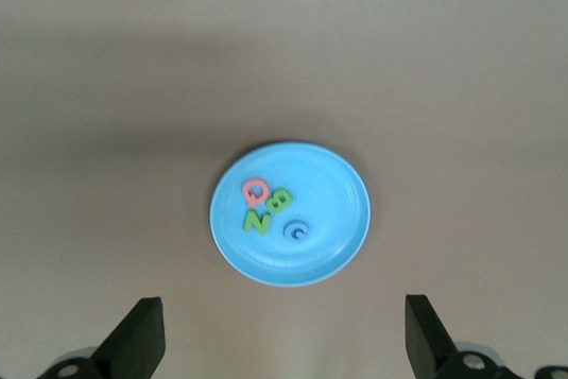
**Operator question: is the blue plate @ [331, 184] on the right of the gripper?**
yep

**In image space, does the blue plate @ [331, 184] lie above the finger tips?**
yep

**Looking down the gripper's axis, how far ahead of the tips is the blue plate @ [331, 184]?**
35.2 centimeters

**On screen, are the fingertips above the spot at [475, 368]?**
yep

